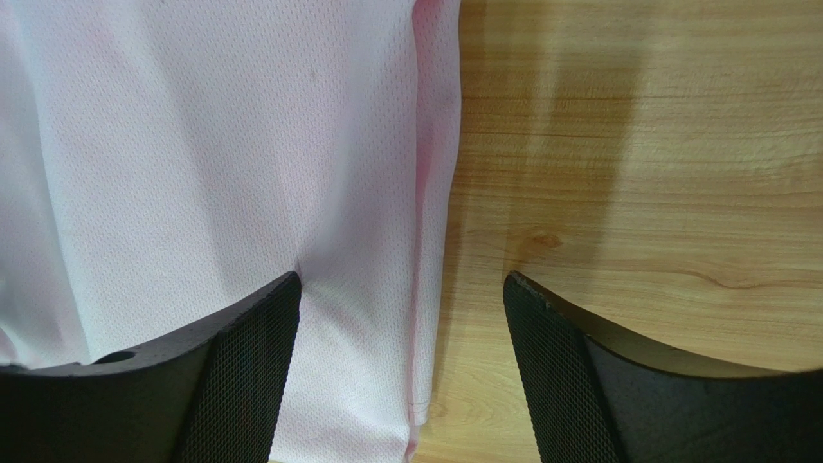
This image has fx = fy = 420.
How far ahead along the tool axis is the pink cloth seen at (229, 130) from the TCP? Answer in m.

Estimated 0.033 m.

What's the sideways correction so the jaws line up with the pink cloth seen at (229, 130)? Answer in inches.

My estimate is 2.3 in left.

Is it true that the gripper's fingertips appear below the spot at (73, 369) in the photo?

No.

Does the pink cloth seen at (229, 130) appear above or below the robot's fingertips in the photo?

In the photo, the pink cloth seen at (229, 130) is above the robot's fingertips.

